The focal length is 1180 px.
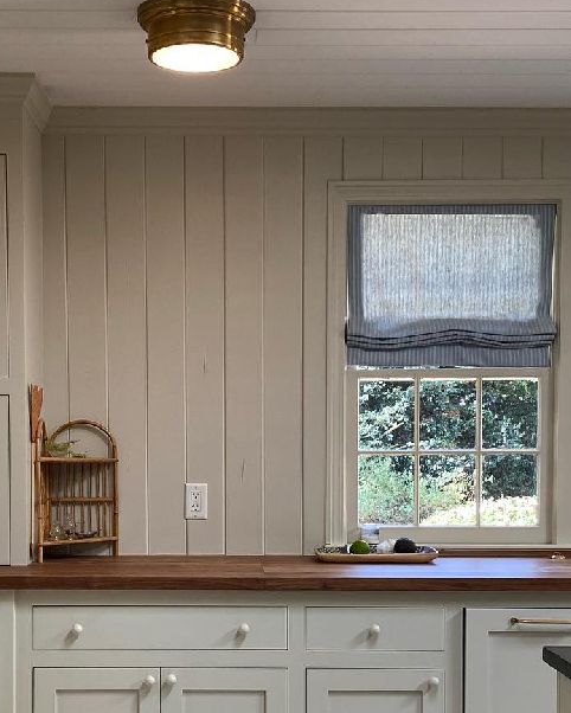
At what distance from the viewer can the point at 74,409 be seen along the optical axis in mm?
4028

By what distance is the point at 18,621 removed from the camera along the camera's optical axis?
335 centimetres

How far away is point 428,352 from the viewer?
413cm

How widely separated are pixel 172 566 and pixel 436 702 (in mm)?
914

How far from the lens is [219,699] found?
133 inches

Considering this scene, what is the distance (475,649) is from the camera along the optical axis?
340 cm

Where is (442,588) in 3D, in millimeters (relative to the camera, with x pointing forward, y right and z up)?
(3384, 453, -667)

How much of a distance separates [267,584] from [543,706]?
882 millimetres

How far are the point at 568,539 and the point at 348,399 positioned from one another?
0.90 meters

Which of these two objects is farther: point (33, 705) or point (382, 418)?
point (382, 418)

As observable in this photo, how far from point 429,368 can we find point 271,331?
57 cm

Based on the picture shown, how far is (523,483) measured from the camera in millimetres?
4155

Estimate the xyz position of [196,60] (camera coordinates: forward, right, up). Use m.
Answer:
(3.14, -0.23, 0.75)

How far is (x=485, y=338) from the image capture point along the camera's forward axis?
13.5ft

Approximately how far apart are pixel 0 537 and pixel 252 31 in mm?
1648

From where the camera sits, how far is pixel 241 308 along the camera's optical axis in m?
4.09

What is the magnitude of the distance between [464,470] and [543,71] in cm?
132

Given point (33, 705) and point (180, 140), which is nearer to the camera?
point (33, 705)

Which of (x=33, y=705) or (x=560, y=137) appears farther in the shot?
(x=560, y=137)

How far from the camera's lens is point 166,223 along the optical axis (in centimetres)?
409

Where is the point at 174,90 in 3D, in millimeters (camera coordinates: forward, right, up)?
(3870, -354, 832)
